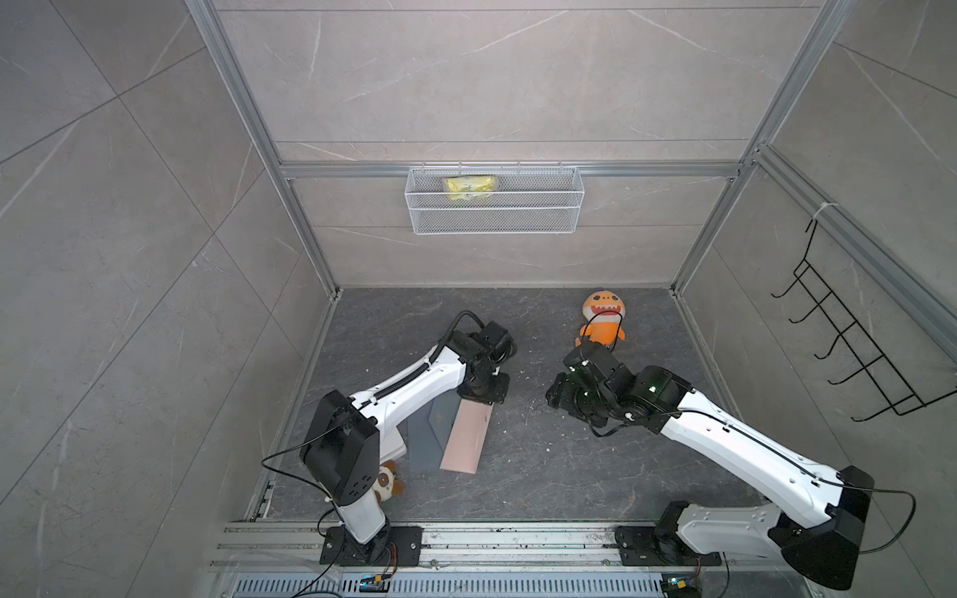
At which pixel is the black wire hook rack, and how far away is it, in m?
(902, 400), 0.590 m
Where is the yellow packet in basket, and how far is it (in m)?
(471, 189), 0.853 m
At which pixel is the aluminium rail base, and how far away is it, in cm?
(250, 560), 74.7 cm
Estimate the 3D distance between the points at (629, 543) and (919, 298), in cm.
64.5
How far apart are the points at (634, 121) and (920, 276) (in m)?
0.596
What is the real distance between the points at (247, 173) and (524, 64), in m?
0.669
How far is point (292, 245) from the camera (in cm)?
104.1
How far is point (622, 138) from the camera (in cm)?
88.9
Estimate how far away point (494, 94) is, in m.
0.812
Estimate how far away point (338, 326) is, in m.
1.139
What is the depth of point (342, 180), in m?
0.971
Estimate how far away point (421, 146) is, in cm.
90.4
